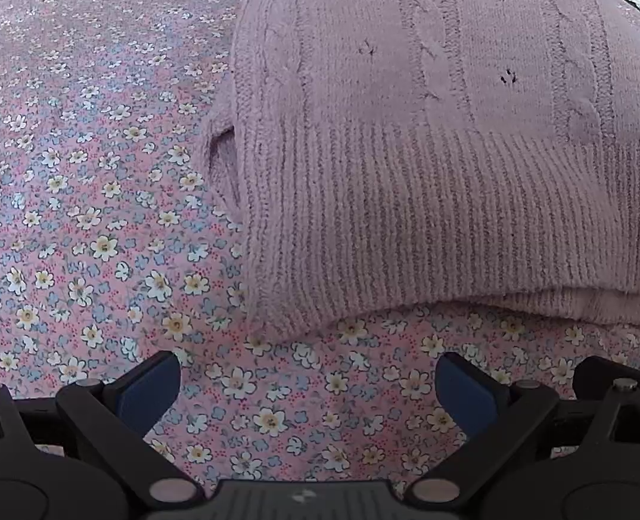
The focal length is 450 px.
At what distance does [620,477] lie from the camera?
0.054 m

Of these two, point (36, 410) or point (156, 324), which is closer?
point (36, 410)

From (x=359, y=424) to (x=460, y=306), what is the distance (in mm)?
64

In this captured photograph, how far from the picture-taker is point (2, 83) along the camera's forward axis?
242mm

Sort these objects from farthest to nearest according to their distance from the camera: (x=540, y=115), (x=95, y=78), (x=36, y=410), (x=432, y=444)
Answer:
1. (x=95, y=78)
2. (x=540, y=115)
3. (x=432, y=444)
4. (x=36, y=410)

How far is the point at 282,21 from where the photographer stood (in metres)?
0.169

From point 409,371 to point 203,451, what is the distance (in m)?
0.080

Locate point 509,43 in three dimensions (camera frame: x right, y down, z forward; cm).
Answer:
(8.7, -9.8, 17.3)

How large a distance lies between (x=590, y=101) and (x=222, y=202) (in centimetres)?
17.6

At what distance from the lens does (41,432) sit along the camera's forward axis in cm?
7.9

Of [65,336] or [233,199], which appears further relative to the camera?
[233,199]

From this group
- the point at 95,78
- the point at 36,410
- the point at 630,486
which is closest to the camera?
the point at 630,486

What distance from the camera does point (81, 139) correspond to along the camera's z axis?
0.213 m

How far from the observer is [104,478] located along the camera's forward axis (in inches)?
2.30

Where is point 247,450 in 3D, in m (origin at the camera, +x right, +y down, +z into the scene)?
(-0.025, 0.066, 0.144)

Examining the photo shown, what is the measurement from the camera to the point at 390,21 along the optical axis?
0.173 metres

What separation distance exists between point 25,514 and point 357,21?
0.196m

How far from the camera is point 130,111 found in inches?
8.89

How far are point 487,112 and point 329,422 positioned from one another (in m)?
0.138

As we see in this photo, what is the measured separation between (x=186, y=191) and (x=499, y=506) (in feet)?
0.597

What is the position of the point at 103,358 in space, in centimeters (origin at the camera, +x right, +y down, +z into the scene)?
(-8.3, 3.8, 15.6)

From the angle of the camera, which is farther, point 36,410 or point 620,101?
point 620,101

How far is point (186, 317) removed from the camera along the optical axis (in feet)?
0.548
